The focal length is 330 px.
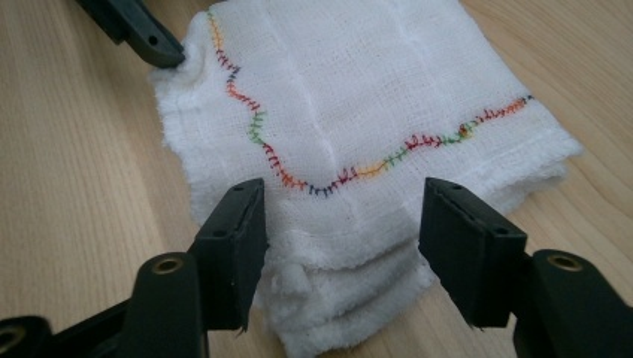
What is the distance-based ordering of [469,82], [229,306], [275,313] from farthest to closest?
[469,82], [275,313], [229,306]

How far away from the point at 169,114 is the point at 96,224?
0.178ft

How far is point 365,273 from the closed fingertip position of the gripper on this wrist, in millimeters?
26

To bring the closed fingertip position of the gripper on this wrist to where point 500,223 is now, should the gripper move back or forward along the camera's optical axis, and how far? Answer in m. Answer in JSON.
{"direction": "back", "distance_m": 0.045}

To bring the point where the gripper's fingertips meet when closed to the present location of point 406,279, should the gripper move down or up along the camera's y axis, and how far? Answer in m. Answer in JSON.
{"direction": "down", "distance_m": 0.029}

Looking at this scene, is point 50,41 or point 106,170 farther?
point 50,41

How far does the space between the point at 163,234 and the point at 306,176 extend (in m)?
0.060

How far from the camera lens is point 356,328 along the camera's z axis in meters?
0.107

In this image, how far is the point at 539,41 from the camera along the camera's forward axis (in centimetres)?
18.2

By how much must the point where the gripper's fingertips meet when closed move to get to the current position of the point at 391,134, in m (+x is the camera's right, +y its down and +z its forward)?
(0.019, -0.022, 0.006)

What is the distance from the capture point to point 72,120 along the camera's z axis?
13.9 centimetres

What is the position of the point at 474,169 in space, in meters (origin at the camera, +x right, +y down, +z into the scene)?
(0.056, -0.003, 0.115)

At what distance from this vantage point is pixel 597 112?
16.2 cm

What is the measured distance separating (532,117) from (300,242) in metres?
0.099

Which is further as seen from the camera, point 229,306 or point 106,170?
point 106,170

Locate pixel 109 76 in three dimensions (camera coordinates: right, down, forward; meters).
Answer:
(-0.096, -0.047, 0.150)

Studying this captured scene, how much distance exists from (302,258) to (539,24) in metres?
0.198

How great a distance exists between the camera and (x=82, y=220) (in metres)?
0.121

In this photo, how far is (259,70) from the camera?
0.397 feet

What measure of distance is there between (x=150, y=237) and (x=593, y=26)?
262mm

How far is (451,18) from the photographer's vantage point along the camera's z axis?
0.447ft

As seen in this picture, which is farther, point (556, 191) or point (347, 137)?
point (556, 191)

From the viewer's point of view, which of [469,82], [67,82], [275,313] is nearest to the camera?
[275,313]

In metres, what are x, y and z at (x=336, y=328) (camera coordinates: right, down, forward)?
(0.007, 0.049, 0.105)

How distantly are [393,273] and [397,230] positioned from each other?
0.057 feet

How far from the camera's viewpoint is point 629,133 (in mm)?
158

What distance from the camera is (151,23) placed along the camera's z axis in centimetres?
11.7
